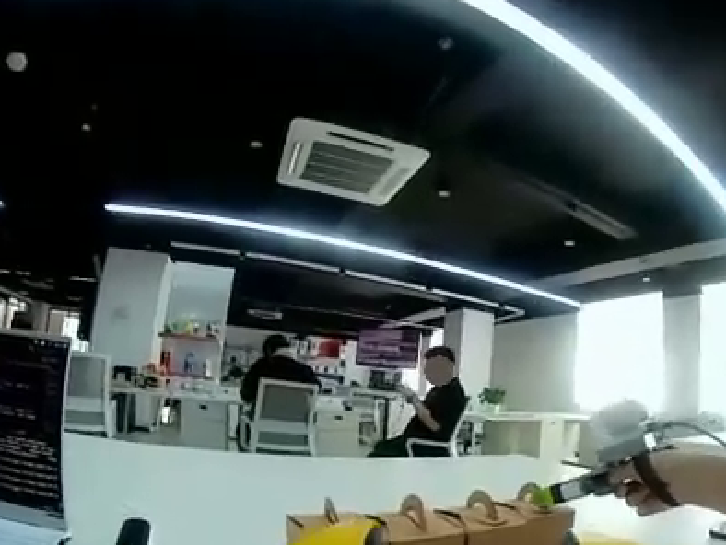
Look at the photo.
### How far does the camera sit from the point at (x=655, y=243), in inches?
134.2

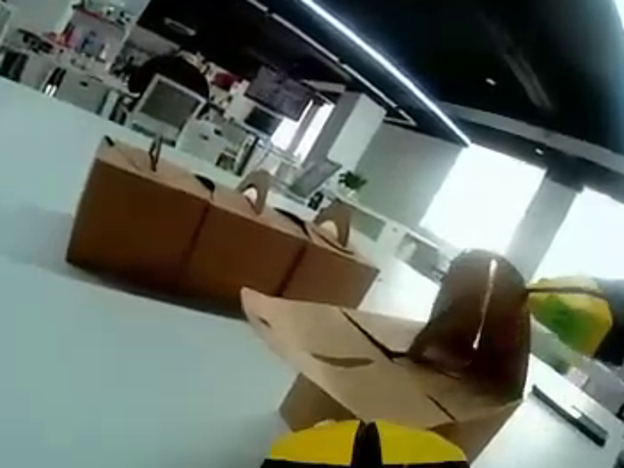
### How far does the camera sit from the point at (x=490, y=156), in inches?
191.2

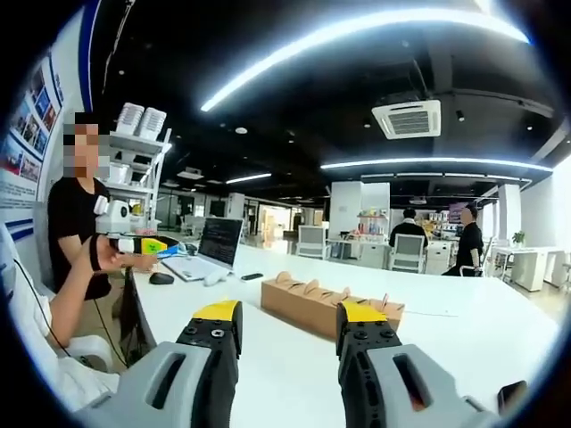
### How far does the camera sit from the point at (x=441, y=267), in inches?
86.1

